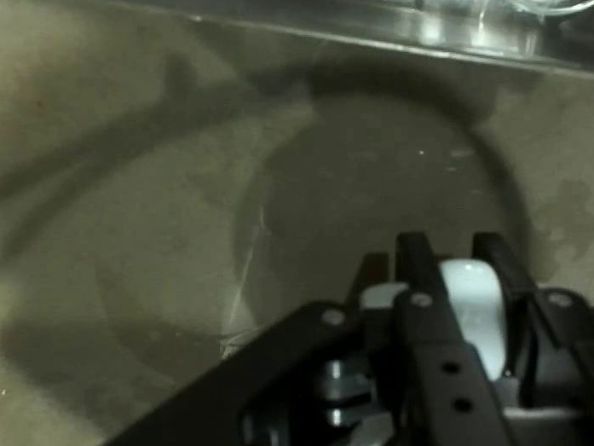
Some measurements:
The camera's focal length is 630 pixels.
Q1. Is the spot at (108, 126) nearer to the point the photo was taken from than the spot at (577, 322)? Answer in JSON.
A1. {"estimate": false}

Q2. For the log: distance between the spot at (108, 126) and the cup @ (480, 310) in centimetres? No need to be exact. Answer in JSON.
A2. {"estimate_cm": 12}

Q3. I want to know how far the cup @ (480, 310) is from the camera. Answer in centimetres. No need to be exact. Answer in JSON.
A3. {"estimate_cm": 14}

